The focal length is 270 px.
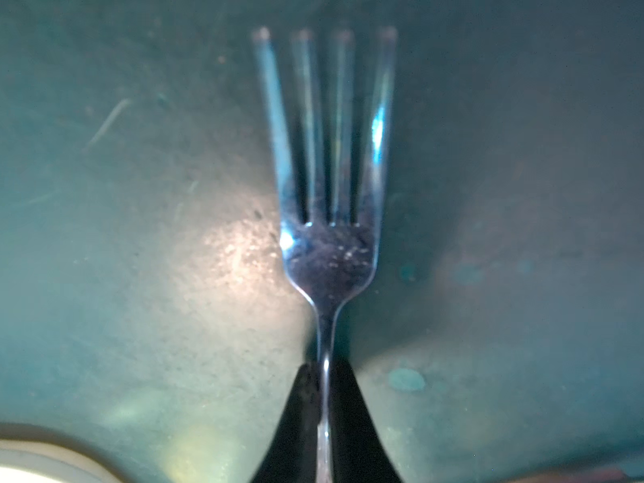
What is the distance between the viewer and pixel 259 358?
0.10 meters

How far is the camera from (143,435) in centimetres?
13.5

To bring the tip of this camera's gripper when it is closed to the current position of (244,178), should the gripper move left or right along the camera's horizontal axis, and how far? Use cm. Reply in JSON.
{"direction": "left", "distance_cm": 2.1}

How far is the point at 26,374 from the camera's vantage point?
0.12 meters

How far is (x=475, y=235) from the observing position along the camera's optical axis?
63 millimetres

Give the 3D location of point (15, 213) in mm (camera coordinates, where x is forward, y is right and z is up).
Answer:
(72, -84, 7)

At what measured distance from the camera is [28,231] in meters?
0.07

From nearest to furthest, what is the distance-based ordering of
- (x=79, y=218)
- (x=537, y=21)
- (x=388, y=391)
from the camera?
(x=537, y=21) → (x=79, y=218) → (x=388, y=391)

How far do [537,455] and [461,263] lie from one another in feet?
0.33

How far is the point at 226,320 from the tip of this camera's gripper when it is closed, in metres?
0.04

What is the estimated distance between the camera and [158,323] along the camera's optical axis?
90 mm

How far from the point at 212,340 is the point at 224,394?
0.102ft

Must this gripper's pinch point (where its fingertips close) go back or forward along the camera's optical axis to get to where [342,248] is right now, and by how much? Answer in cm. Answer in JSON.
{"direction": "back", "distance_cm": 2.8}

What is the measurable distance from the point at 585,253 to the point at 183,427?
0.16 m

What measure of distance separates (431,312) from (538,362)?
3.8 centimetres

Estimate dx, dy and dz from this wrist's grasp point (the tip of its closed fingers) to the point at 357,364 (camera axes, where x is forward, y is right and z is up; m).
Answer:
(-0.004, 0.009, 0.011)

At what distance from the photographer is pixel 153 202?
0.216 ft

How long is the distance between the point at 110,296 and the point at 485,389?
0.412ft

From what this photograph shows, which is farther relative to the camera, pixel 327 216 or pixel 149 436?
pixel 149 436

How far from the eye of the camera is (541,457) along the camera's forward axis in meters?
0.11

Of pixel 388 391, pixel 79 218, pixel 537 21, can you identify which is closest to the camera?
pixel 537 21

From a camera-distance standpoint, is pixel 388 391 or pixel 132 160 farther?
pixel 388 391

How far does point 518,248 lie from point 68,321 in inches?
5.54

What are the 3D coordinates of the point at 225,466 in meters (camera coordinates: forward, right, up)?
(0.145, -0.052, -0.111)

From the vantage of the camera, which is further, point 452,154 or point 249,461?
point 249,461

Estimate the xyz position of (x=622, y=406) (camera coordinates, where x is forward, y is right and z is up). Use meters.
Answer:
(0.090, 0.096, -0.049)

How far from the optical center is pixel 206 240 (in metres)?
0.07
